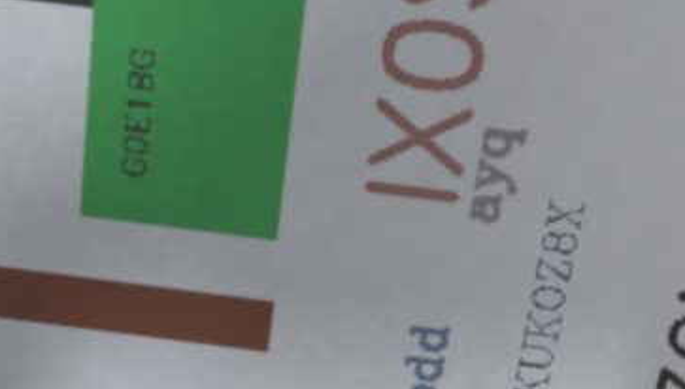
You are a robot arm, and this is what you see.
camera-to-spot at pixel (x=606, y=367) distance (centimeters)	16.9
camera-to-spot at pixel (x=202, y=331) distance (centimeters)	16.8
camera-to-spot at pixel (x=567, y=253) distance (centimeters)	16.4
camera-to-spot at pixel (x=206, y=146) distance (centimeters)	16.0
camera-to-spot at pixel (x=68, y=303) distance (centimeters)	16.7
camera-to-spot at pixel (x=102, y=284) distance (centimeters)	16.6
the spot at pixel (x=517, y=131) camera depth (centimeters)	15.9
